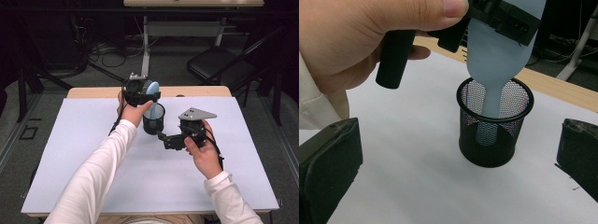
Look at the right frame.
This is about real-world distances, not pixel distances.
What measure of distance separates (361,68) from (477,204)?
0.664 ft

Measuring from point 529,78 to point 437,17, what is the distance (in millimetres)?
394

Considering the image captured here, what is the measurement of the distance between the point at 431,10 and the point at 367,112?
0.29 meters

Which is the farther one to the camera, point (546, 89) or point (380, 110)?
point (546, 89)

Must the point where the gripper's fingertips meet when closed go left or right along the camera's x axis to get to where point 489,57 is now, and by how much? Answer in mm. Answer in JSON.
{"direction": "right", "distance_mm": 35}

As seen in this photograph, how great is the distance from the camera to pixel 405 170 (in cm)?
28.4

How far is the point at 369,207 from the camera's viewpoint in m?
0.25

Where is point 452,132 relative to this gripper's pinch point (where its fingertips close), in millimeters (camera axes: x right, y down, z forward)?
(2, 28, 219)

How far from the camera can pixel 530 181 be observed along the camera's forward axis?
0.27m

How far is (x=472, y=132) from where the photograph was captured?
0.25 m

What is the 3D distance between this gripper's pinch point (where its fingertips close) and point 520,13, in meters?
0.10

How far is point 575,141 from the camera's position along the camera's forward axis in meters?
0.08

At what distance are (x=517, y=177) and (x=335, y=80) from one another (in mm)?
243

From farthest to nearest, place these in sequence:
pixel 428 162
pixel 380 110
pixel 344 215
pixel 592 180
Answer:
pixel 380 110
pixel 428 162
pixel 344 215
pixel 592 180

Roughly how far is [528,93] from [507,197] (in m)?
0.13

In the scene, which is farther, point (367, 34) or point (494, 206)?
point (494, 206)

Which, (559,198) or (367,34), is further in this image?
(559,198)

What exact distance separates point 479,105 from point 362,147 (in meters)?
0.19

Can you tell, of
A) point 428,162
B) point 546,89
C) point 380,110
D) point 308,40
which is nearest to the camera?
point 308,40

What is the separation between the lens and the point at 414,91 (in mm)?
412

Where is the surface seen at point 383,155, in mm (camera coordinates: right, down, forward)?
(-98, 65, 302)

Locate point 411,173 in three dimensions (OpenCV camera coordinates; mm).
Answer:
(-51, 86, 280)

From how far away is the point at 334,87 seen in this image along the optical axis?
16.2 centimetres

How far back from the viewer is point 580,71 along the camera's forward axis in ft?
5.18

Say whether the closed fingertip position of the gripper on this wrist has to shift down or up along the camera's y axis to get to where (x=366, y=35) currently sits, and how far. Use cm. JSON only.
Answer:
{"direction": "up", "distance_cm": 5.7}

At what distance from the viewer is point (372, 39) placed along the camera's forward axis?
0.450 feet

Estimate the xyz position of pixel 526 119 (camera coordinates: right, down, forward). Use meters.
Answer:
(0.132, 0.012, 0.350)
